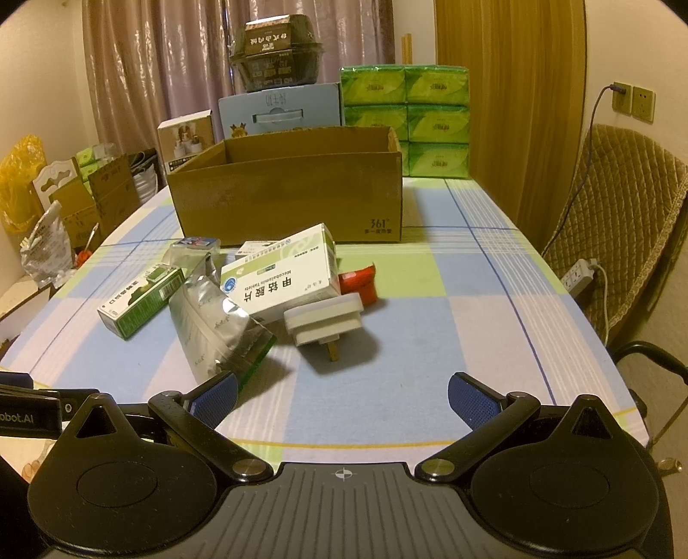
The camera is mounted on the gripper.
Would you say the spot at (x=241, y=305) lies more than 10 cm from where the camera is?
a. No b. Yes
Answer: b. Yes
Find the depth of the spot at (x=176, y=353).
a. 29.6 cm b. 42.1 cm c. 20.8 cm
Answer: a. 29.6 cm
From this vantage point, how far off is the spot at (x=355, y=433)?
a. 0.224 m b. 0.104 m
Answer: a. 0.224 m
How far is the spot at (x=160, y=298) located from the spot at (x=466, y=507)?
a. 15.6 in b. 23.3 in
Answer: a. 15.6 in
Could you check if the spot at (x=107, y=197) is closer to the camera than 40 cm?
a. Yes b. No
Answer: b. No
